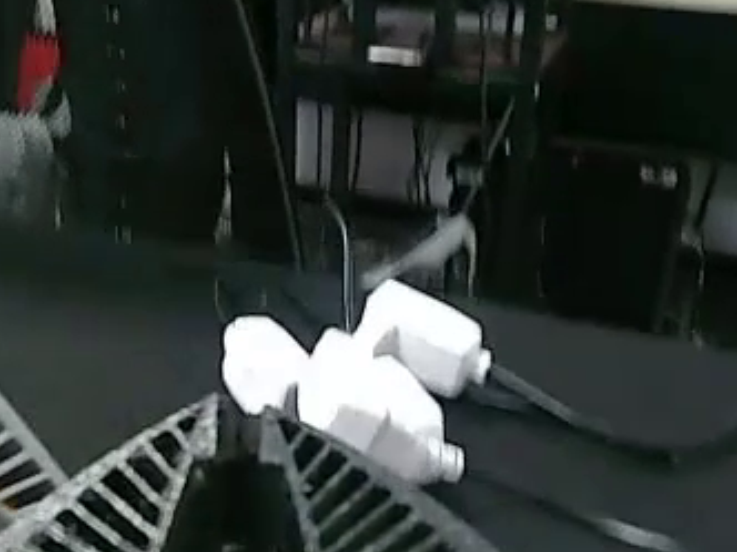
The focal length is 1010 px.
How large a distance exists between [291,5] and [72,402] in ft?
2.81

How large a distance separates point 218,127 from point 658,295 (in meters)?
1.09

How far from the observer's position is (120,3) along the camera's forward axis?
1.872ft

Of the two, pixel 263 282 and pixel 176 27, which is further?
pixel 176 27

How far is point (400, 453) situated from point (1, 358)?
0.18 m

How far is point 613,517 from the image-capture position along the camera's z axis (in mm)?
361

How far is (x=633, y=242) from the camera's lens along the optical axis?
153.5 cm

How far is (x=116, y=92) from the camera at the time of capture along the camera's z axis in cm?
60.8

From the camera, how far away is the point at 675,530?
35.7 cm

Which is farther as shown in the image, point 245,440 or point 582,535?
point 582,535

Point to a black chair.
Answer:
[125,63]

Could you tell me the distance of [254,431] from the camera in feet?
0.40

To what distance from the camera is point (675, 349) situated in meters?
0.46

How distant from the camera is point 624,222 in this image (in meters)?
1.52

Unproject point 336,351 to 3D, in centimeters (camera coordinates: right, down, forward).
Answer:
(-1.2, 2.7, 36.5)

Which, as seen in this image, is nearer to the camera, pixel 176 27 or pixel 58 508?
pixel 58 508

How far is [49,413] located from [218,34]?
0.899ft

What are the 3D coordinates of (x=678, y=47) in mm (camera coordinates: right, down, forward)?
(431, -320, 1431)
